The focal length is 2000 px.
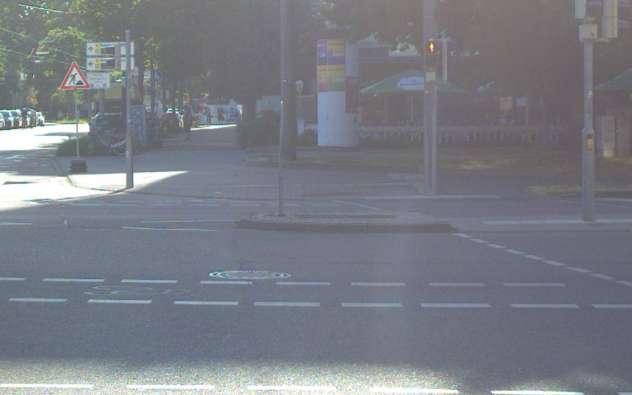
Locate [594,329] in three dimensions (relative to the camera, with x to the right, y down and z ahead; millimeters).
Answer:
(2077, 981, 15056)

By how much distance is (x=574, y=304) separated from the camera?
16819mm

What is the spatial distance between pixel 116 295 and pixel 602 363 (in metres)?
5.12

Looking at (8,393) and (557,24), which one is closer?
(8,393)

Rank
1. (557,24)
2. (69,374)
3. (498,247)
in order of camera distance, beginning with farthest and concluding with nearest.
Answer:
(557,24) > (498,247) > (69,374)

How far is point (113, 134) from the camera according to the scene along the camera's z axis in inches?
2637

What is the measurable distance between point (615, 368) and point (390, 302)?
417 cm

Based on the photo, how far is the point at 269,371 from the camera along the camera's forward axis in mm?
12346

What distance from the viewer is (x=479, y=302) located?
16911mm

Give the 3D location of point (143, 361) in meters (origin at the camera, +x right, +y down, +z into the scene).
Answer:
(-1.09, 1.04, 12.73)

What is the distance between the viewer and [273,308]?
53.3 feet

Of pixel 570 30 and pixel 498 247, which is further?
pixel 570 30

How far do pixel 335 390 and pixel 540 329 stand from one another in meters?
3.83

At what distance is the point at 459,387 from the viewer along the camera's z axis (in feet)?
39.1

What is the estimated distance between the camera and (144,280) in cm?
1850

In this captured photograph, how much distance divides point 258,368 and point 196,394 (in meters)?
1.10

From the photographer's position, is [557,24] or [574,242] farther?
[557,24]

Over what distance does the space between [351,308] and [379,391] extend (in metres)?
4.88

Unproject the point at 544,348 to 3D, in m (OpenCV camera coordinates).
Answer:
(1.58, 1.04, 13.91)

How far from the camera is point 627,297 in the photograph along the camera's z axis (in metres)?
17.3

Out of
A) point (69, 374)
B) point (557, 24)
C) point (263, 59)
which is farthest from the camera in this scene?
point (263, 59)

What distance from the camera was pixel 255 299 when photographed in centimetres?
1700

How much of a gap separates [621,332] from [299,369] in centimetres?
349
